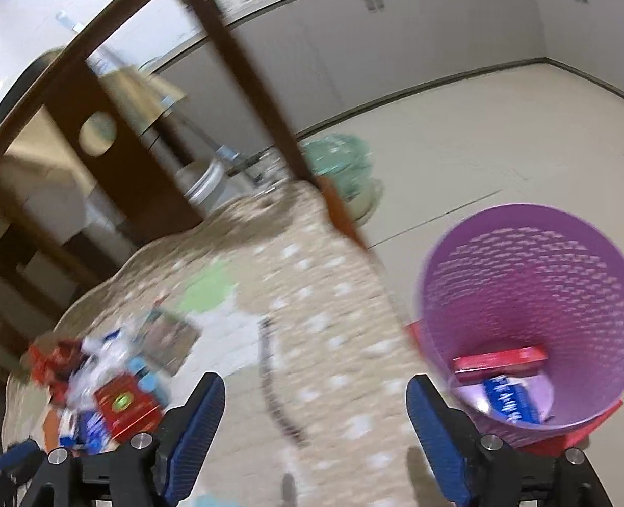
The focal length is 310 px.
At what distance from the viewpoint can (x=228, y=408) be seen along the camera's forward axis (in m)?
0.226

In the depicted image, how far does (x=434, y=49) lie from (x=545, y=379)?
1.667 m

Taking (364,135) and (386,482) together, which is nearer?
(386,482)

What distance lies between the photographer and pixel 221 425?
0.713 feet

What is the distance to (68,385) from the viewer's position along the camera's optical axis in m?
0.261

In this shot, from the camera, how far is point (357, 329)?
22.2 centimetres

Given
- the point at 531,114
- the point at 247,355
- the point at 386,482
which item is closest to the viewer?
the point at 386,482

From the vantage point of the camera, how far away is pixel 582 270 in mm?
234

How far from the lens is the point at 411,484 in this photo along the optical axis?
130mm

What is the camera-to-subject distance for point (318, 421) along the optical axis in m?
0.189

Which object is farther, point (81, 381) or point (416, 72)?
point (416, 72)

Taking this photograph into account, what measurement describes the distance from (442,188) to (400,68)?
0.896 metres

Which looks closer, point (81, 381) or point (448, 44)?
point (81, 381)

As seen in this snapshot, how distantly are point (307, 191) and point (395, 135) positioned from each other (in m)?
1.070

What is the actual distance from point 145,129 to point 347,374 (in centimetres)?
90.2

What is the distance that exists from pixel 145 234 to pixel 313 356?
0.988 ft

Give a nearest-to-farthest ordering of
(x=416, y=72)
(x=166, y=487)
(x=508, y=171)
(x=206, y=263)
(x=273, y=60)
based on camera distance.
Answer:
(x=166, y=487) < (x=206, y=263) < (x=508, y=171) < (x=273, y=60) < (x=416, y=72)

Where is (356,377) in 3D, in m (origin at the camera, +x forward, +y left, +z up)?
(0.198, -0.030, -0.083)

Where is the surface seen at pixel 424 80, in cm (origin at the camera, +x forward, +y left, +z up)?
(145.7, -60.4, 97.0)

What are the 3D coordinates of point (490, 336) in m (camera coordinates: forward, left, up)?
(0.358, -0.239, -0.103)

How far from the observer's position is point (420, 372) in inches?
7.02

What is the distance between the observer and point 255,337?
264 millimetres

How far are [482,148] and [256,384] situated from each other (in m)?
1.142
